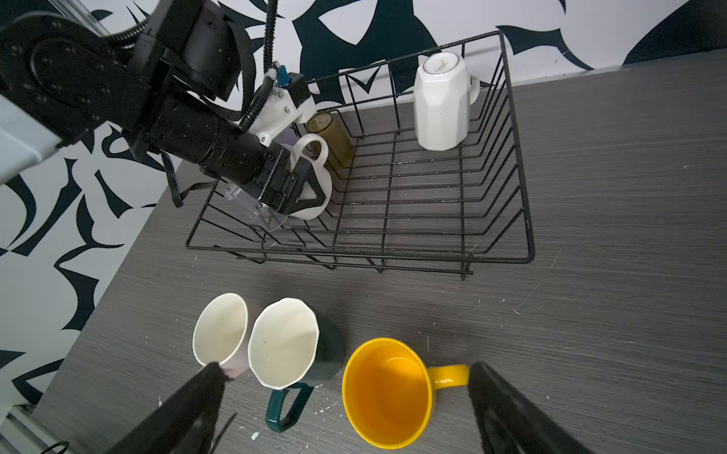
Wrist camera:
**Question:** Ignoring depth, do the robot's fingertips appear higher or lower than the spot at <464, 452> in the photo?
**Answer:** higher

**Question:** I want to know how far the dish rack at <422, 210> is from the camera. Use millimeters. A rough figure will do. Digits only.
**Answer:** 407

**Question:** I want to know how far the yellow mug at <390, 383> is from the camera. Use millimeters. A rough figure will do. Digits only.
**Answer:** 308

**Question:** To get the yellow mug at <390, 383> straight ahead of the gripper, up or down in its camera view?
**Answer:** down

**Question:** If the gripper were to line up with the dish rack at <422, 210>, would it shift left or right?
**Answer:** right

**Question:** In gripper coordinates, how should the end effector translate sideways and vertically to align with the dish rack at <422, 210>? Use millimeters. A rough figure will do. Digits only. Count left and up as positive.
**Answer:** -125, -71

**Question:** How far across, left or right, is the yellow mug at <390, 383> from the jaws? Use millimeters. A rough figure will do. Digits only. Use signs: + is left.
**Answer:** -55

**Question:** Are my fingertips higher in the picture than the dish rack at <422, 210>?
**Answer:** no

